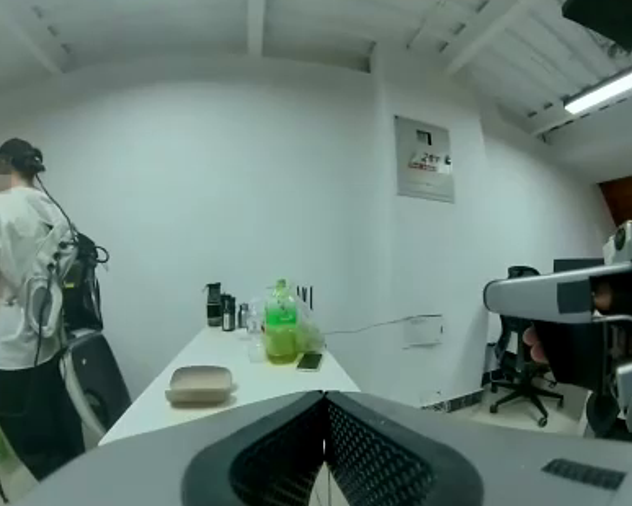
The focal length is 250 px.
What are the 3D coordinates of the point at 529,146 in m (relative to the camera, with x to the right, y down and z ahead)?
(2.524, -1.333, 2.283)

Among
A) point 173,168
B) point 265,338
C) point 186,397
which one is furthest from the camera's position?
point 173,168

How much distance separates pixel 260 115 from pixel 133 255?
1.284 m

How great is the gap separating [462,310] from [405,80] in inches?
72.57

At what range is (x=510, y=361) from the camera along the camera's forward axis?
1.462 m

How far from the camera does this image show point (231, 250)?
1534 millimetres

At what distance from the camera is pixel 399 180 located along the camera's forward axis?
1593 mm

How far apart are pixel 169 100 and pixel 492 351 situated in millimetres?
3270

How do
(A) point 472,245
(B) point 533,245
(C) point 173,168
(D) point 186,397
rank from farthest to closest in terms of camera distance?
(B) point 533,245, (A) point 472,245, (C) point 173,168, (D) point 186,397

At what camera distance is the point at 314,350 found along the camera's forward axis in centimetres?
93.3

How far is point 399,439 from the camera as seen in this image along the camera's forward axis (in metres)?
0.060

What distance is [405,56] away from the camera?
1728mm

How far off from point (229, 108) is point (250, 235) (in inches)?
36.86

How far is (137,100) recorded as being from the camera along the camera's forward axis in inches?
57.04

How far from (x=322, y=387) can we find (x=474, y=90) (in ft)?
8.935

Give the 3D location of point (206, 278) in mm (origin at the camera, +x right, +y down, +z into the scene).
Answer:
(-698, 154, 1491)

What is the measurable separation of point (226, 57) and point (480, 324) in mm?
2874

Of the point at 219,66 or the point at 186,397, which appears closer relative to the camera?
the point at 186,397

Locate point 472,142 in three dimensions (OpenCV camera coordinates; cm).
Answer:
(129.9, -94.7, 178.5)

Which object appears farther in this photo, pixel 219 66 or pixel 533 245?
pixel 533 245

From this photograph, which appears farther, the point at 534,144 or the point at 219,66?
the point at 534,144

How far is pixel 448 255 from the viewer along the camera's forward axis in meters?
1.632

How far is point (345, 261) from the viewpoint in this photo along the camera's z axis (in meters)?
1.681
